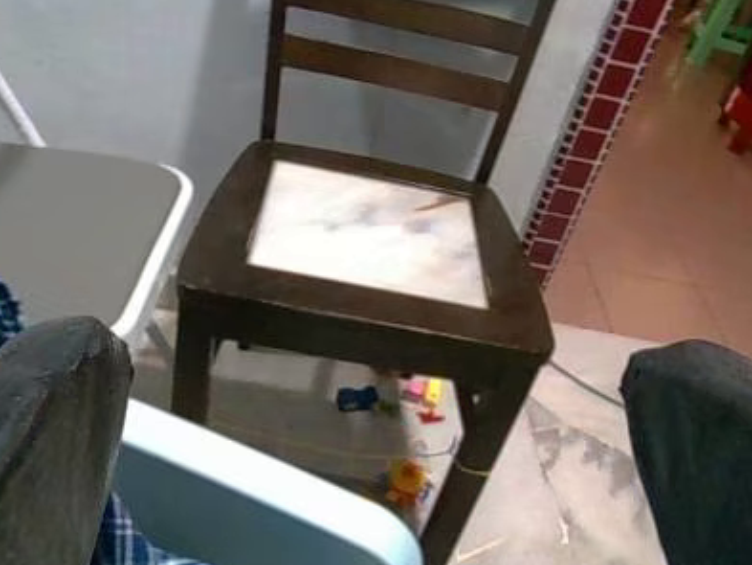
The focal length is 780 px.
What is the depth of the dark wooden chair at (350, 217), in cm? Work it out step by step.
Physical span ≈ 39.8 cm
Opposite edges: (209, 205), (514, 232)
Span in pixels = √((514 − 209)² + (232 − 205)²) = 306 px
Depth = focal length × physical span ÷ span in pixels = 780 × 39.8 ÷ 306 = 101.5 cm
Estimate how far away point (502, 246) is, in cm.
99.5
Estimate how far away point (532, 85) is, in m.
1.14
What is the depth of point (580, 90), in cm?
114.4
